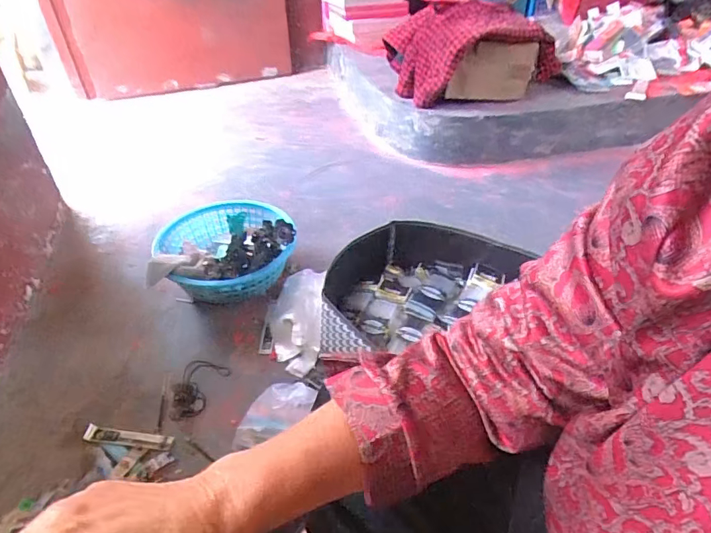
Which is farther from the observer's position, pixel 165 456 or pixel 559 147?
pixel 559 147

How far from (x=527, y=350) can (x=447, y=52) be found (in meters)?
1.428

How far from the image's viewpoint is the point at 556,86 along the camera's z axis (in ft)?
5.706

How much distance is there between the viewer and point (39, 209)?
1259 millimetres

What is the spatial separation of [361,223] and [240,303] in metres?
0.451

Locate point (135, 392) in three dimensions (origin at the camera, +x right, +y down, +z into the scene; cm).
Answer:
(-43.2, 24.7, 91.8)

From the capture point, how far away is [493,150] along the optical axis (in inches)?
62.68

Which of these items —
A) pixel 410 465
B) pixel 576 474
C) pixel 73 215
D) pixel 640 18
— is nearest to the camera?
pixel 576 474

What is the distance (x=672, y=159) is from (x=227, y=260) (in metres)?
0.941

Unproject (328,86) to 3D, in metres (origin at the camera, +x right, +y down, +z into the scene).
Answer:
(-0.132, -0.890, 2.309)

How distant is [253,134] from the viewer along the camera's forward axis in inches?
73.26

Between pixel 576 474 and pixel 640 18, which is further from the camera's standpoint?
pixel 640 18

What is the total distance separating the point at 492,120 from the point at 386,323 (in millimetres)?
982

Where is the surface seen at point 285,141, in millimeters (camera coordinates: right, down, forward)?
(-274, -490, 1838)

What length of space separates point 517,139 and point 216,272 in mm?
1121

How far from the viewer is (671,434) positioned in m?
0.187

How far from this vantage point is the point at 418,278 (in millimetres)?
1048

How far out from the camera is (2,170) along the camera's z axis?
1086 mm

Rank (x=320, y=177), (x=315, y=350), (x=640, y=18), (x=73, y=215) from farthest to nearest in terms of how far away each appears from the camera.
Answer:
(x=640, y=18) → (x=320, y=177) → (x=73, y=215) → (x=315, y=350)

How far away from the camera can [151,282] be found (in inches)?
40.50

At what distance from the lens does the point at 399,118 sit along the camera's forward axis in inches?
66.11

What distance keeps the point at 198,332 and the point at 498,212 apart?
915mm

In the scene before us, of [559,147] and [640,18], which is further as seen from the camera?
[640,18]
